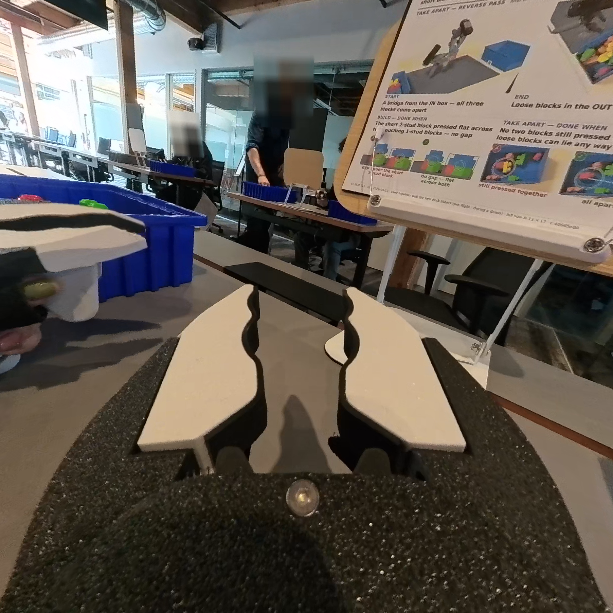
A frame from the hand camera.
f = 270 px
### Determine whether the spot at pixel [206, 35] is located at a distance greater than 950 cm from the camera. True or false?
false

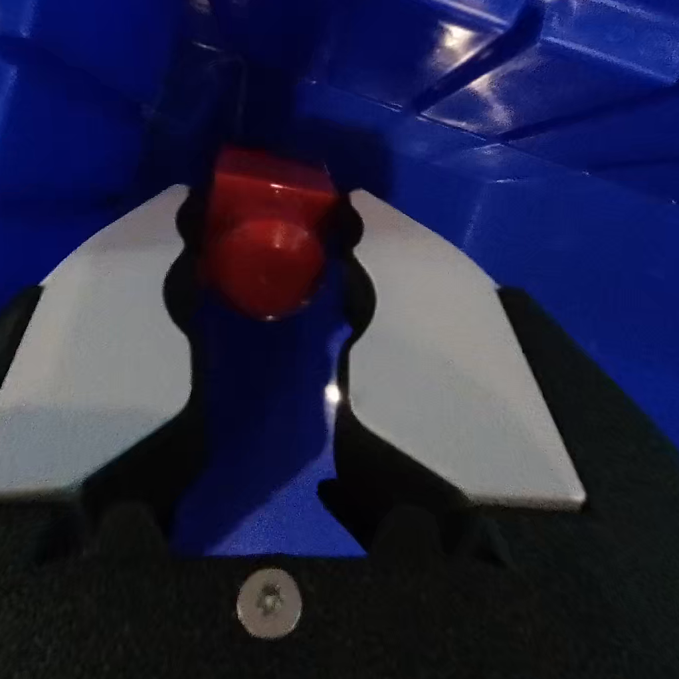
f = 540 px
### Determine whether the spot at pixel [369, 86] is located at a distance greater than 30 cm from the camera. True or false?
false

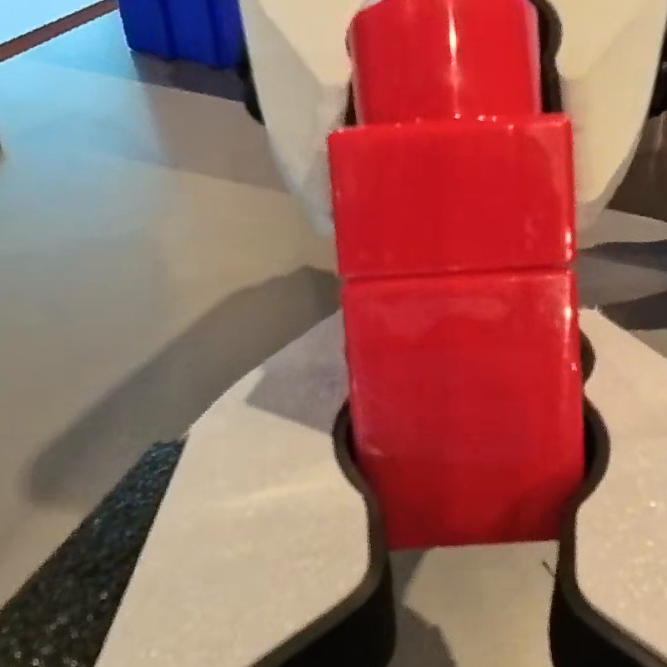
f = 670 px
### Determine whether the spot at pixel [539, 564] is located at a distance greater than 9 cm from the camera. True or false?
true

